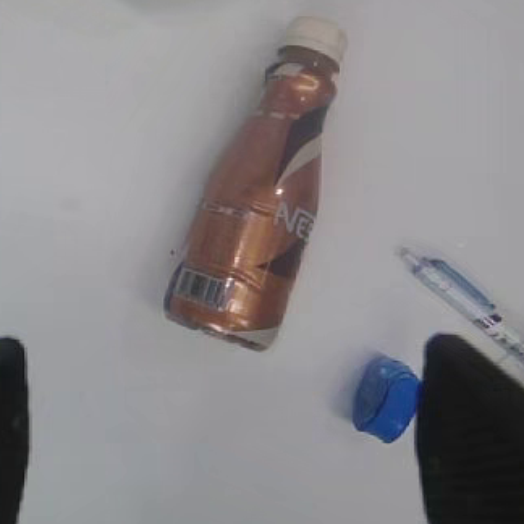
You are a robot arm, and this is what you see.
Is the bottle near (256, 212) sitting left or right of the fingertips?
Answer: The bottle near (256, 212) lies to the gripper's right.
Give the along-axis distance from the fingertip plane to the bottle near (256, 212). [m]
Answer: The bottle near (256, 212) lies ahead of the gripper tips, along the gripper axis, by 0.235 m.
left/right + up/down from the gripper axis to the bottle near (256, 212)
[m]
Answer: To line the gripper up with the bottle near (256, 212) in its own frame, it should move 0.017 m right and 0.071 m down.
